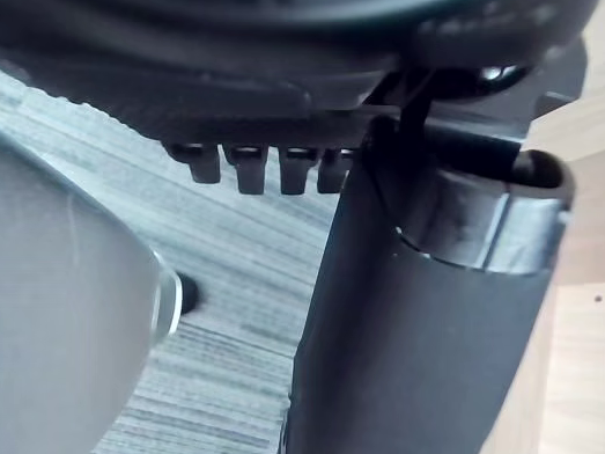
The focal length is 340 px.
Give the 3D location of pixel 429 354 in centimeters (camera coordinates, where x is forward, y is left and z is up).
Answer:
(4.4, -1.6, -1.7)

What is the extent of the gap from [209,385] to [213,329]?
0.252 ft

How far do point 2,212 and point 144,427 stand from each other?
48.7 cm

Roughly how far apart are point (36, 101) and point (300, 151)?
52.6 cm

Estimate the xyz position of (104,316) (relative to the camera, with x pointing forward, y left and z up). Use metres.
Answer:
(0.113, 0.065, -0.030)

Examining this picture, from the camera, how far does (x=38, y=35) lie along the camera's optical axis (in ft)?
0.133

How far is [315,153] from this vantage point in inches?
4.44

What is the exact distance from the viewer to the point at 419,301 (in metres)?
0.042

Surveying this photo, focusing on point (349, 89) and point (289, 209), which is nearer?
point (349, 89)

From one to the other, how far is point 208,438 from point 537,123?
1.849 feet

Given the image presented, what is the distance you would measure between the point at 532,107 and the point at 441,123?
0.059 feet

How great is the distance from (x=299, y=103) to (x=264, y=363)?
51.6 centimetres

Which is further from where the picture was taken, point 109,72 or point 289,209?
point 289,209

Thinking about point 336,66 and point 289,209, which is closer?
point 336,66

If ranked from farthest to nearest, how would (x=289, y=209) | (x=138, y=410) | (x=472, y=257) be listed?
(x=289, y=209)
(x=138, y=410)
(x=472, y=257)

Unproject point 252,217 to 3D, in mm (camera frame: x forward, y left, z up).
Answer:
(553, 81, 15)

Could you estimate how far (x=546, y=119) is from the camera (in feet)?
1.214

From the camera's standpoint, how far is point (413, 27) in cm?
4.2

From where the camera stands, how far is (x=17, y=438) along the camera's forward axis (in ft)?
0.351

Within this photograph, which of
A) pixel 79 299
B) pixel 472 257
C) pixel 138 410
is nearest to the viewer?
pixel 472 257

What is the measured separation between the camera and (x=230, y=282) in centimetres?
52.1

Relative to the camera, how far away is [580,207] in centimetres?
45.0

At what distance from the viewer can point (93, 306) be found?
4.15 inches
